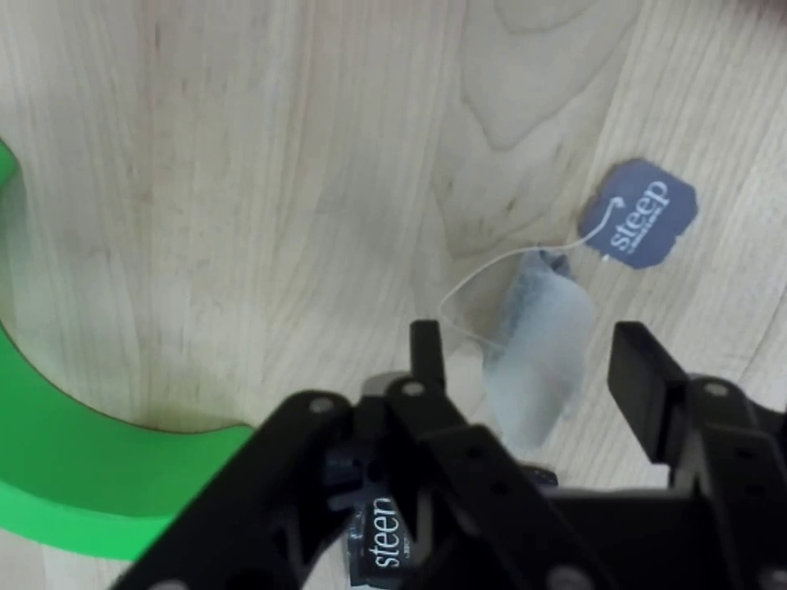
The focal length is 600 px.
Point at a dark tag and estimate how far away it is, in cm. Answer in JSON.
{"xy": [638, 214], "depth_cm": 17.1}
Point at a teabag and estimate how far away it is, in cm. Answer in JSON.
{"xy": [541, 361], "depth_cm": 15.6}
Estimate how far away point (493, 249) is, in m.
0.179
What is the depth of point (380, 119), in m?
0.165
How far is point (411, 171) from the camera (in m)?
0.171
